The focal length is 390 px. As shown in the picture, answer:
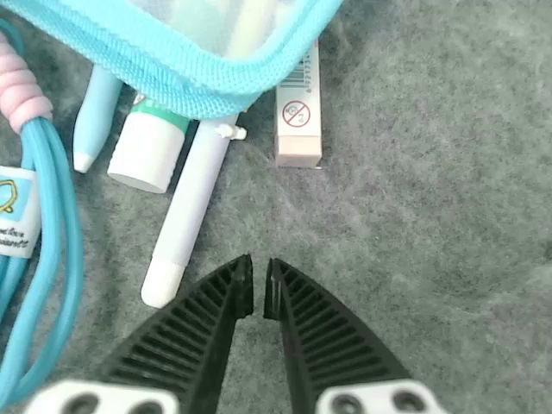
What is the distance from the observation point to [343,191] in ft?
0.50

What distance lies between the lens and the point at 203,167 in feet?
0.47

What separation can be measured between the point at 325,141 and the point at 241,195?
41mm

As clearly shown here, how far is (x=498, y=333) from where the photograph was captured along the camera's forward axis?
14.8 cm

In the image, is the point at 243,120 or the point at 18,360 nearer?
the point at 18,360

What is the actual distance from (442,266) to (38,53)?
184 millimetres

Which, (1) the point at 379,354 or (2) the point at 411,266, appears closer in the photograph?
(1) the point at 379,354

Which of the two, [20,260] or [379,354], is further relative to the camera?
[20,260]

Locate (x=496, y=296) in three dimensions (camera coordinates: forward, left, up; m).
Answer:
(0.151, -0.082, -0.034)

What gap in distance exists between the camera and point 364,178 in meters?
0.15

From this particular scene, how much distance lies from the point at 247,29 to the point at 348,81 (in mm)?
45

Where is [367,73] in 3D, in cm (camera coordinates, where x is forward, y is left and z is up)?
(16.1, -3.5, 5.5)

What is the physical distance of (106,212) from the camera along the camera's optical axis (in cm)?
15.1

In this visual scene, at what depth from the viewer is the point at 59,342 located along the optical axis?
0.433 feet

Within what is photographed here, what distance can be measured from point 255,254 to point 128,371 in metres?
0.07

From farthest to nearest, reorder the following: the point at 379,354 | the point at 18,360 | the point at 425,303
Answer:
the point at 425,303
the point at 18,360
the point at 379,354

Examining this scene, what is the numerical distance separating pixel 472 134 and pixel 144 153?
0.413 feet

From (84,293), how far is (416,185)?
0.434 ft

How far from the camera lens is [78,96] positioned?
157mm

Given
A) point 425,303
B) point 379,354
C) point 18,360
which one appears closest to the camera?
point 379,354

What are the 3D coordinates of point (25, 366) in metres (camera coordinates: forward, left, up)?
(0.129, 0.086, -0.053)

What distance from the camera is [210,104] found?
0.14 m

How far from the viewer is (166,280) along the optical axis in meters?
0.14
